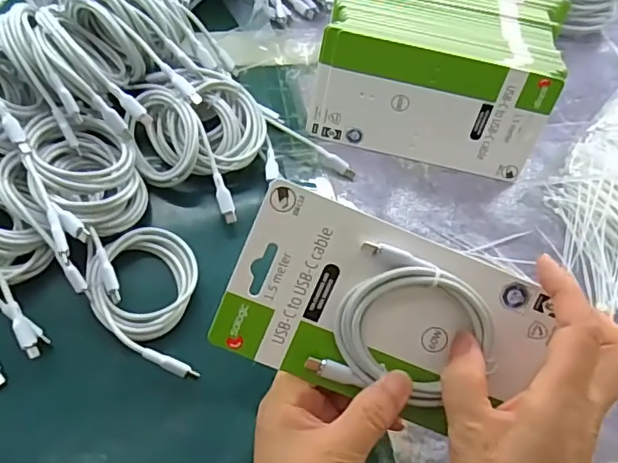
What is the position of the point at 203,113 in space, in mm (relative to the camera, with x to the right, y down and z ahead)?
(-90, -101, 457)

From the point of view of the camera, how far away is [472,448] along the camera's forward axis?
26.7 centimetres

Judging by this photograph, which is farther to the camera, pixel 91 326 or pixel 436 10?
pixel 436 10

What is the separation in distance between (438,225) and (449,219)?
0.47 inches

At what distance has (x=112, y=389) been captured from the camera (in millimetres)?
375

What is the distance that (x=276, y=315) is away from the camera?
0.989ft

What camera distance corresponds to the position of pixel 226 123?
457 millimetres

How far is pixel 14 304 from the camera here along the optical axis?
1.212 ft

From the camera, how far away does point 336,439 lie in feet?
0.911

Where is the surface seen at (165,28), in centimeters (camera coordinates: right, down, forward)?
(-11.8, -16.7, 43.6)

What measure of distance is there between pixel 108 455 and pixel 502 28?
433 millimetres

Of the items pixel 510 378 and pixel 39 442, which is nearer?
pixel 510 378

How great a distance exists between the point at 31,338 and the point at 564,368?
0.326 meters

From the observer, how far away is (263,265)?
296mm

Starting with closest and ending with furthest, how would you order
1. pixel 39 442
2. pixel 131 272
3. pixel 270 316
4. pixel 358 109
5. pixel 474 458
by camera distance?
pixel 474 458 < pixel 270 316 < pixel 39 442 < pixel 131 272 < pixel 358 109

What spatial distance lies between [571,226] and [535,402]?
241mm

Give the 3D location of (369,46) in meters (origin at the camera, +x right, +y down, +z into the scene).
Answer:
(0.049, -0.149, 0.432)

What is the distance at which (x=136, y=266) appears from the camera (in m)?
0.423

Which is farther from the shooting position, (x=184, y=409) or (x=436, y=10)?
(x=436, y=10)

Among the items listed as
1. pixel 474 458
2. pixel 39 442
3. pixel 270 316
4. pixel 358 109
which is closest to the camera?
pixel 474 458

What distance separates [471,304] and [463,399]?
0.158 ft

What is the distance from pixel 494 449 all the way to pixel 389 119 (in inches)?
11.19

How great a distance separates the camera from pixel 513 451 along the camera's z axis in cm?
26.1
